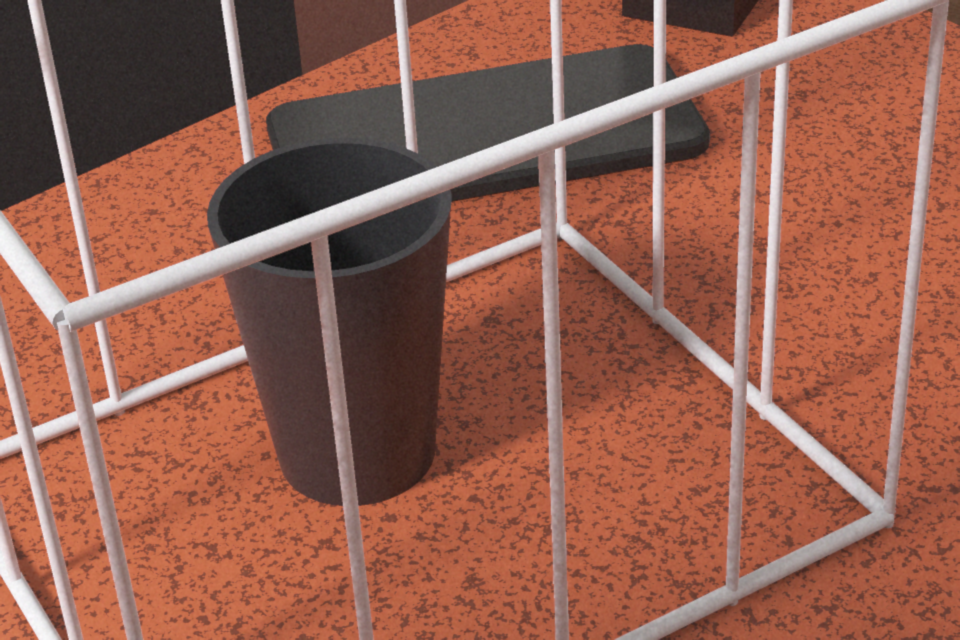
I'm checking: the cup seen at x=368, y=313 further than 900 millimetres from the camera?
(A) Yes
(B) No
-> B
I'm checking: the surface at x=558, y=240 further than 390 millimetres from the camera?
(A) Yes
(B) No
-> A
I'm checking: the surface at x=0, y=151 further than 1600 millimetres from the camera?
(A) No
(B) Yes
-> A
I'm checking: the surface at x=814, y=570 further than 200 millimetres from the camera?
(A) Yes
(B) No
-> A
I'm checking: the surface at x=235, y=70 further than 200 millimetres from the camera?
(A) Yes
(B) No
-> A
